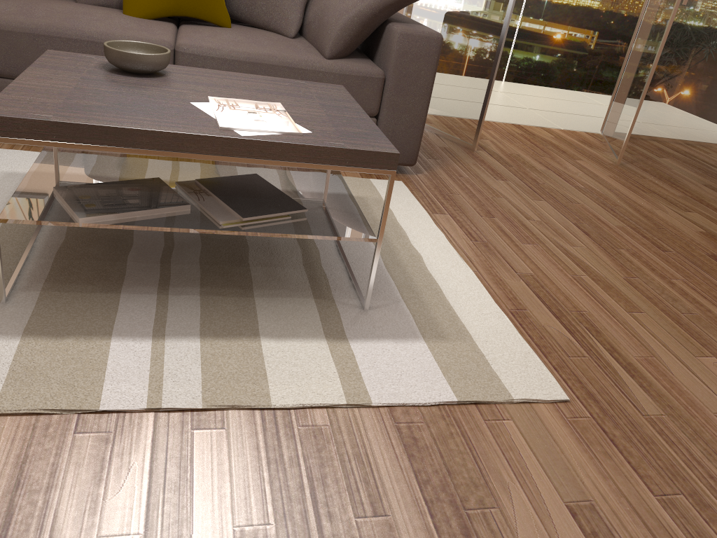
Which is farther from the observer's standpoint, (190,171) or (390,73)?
(390,73)

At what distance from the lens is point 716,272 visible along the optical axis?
9.60 ft

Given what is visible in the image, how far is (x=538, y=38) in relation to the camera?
8206 mm

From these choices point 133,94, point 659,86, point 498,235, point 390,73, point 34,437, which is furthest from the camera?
point 659,86

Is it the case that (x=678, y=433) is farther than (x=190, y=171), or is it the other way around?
(x=190, y=171)

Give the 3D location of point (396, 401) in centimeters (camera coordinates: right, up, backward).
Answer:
(10, -36, -169)

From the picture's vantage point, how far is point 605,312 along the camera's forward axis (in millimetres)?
2383

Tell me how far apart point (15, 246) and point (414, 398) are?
142cm

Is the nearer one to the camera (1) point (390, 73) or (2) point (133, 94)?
(2) point (133, 94)

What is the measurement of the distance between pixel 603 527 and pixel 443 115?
3307mm

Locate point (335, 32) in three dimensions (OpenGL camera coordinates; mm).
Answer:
(-111, 1156, -3038)

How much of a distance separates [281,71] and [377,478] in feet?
7.06

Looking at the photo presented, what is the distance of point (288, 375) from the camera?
171 centimetres

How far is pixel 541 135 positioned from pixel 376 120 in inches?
84.0

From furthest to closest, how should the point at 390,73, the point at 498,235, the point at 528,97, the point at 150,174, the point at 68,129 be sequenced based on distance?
the point at 528,97, the point at 390,73, the point at 498,235, the point at 150,174, the point at 68,129

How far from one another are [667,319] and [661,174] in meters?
2.38

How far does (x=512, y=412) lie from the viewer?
175 centimetres

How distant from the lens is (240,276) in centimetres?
215

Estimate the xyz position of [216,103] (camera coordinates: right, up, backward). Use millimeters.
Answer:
(-449, 522, -1956)

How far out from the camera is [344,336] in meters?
1.93

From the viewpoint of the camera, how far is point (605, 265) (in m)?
2.79

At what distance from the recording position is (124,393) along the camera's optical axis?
1.55m

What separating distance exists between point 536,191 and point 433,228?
106 cm
